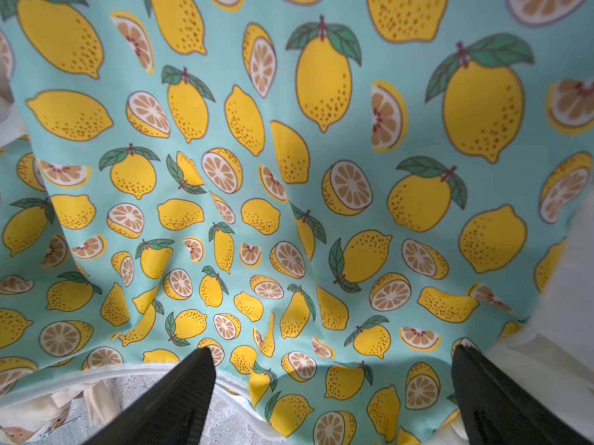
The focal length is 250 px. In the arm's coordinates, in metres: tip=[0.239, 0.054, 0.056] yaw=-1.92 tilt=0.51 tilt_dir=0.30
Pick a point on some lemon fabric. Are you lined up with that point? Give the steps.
Lemon fabric: at (204, 207)
Spot straight below the gripper: (341, 330)
Offset right in the image ≈ -0.078 m
Offset up in the image ≈ 0.054 m
Image right, in the arm's axes = (cos(yaw), sin(yaw)) = (cos(-1.92), sin(-1.92)) = (-0.342, -0.940)
Image up, in the arm's axes = (-sin(yaw), cos(yaw)) = (0.940, -0.342)
Move = offset right × image right + offset up × image up = -0.078 × (-0.342, -0.940) + 0.054 × (0.940, -0.342) = (0.077, 0.055) m
Goal = tip + move = (0.239, 0.054) + (0.077, 0.055) = (0.316, 0.109) m
Distance to move = √(0.077² + 0.055²) = 0.095 m
Lined up (within 0.02 m)? 0.095 ≥ 0.02, so no
